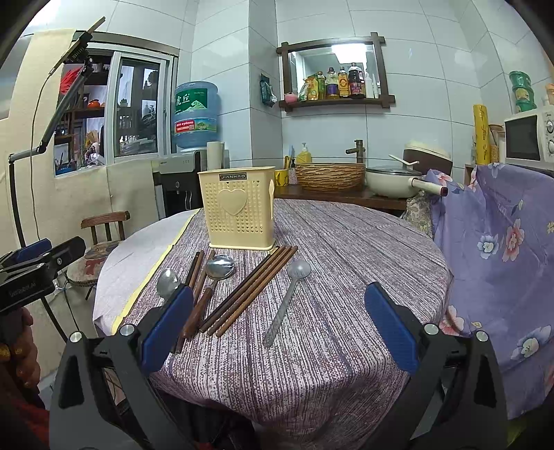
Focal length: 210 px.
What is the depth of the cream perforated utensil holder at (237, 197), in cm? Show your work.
Real size: about 13.5 cm
Edges: (204, 208), (273, 208)
Size in the image = 273 - 204 = 69 px
Distance from the camera = focal length * real size / size in the image = 210 * 13.5 / 69 = 41.1 cm
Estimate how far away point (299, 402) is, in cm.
13.5
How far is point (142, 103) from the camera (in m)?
0.957
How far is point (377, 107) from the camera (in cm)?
109.2
